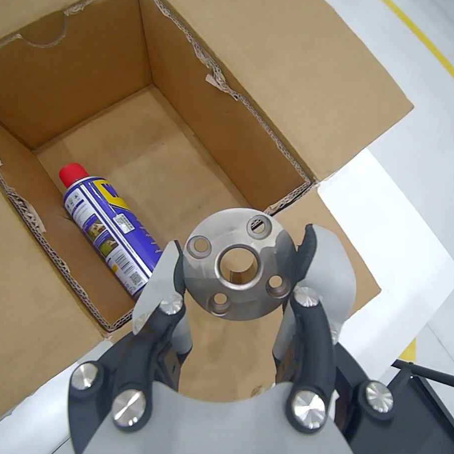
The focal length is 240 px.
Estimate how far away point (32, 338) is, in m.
0.174
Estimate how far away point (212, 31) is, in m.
0.229
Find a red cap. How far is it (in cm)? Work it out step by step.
Location: (73, 174)
Edges: (61, 180), (82, 167)
Apparent size = sqrt((82 - 61)**2 + (180 - 167)**2) = 25 px
True size ~ 3.1 cm
Distance = focal length * true size / apparent size = 240 * 3.1 / 25 = 29.8 cm
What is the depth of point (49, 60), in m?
0.256
